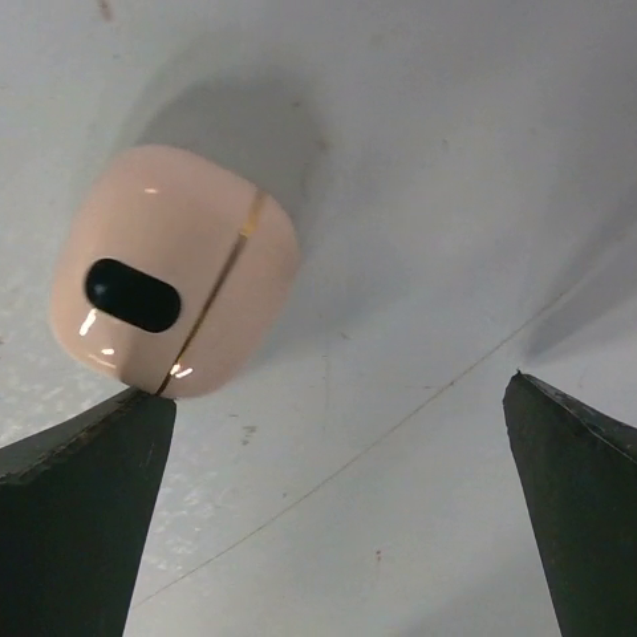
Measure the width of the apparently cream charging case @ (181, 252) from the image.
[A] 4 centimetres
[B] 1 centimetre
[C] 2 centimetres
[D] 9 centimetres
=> A
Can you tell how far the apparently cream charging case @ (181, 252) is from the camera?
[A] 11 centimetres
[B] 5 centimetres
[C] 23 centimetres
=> A
